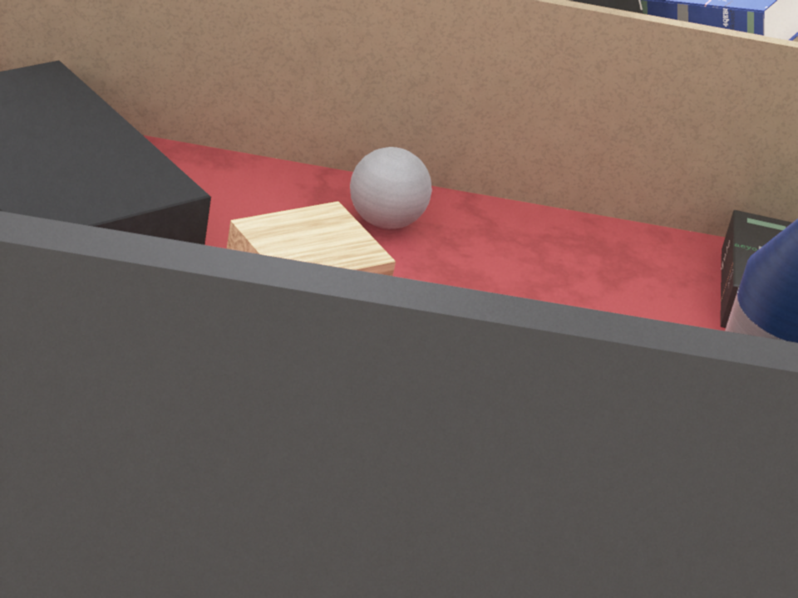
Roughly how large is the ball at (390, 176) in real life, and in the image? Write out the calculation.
True span ≈ 4.2 cm
Edges: (390, 147), (390, 228)
Span in the image = 228 − 147 = 81 px
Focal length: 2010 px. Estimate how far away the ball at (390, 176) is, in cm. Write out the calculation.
Distance from the camera = focal length × true span / span in the image = 2010 × 4.2 / 81 = 104.2 cm
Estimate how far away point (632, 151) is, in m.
1.084
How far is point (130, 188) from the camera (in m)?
0.975
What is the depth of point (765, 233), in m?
1.066
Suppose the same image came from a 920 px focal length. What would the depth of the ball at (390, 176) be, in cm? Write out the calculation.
Distance from the camera = focal length × true span / span in the image = 920 × 4.2 / 81 = 47.7 cm
